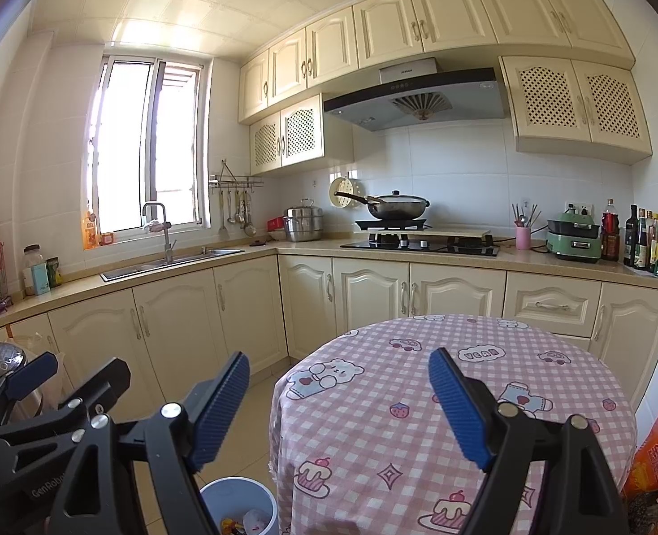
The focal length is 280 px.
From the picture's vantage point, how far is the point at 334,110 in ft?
4.209

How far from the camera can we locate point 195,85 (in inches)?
64.85

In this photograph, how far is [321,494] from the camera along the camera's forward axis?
7.72 inches

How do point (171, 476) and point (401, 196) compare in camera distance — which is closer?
point (171, 476)

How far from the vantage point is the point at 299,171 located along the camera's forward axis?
2001 mm

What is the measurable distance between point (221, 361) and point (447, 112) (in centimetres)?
181.4

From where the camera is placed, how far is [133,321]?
0.940 meters

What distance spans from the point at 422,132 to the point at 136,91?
1964mm

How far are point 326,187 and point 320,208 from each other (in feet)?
0.671

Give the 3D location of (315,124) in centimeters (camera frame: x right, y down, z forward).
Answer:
(-9.1, -89.5, 156.6)

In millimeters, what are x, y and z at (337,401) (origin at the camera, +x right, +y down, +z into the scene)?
(10, 181, 343)

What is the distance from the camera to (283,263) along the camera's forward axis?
157.2 centimetres

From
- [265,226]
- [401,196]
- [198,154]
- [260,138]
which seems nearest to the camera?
[401,196]

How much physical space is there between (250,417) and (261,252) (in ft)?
2.872

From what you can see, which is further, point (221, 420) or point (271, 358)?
point (271, 358)

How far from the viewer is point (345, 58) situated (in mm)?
1214

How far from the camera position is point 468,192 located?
4.512ft

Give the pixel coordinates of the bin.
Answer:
(238,513)
